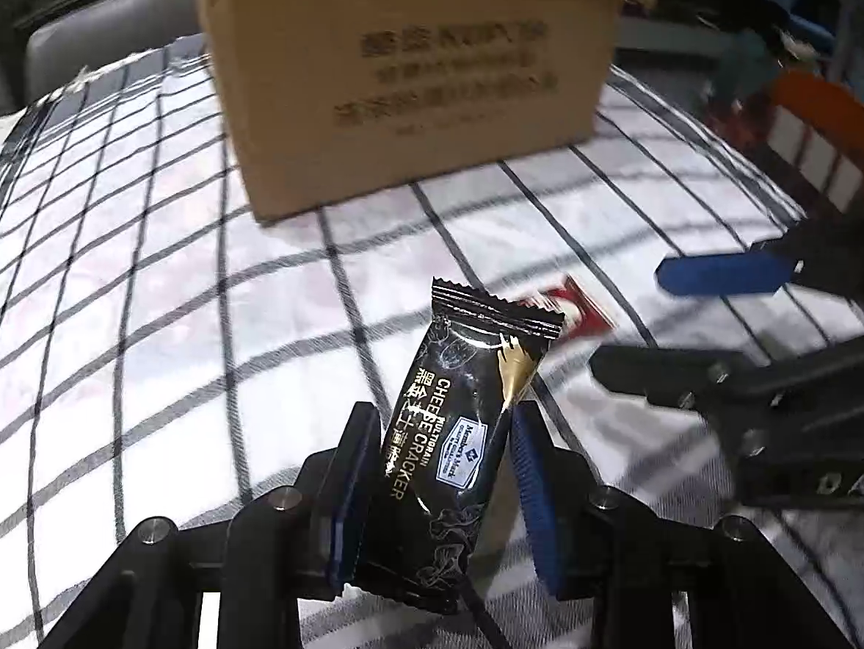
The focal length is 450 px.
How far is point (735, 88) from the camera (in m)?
0.422
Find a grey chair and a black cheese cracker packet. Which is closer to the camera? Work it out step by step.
Grey chair: pixel (105, 36), depth ≈ 46.3 cm
Black cheese cracker packet: pixel (457, 440), depth ≈ 11.5 cm
Depths: 11.5 < 46.3
Closer to the camera: black cheese cracker packet
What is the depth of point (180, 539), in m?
0.067
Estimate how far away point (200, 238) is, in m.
0.228
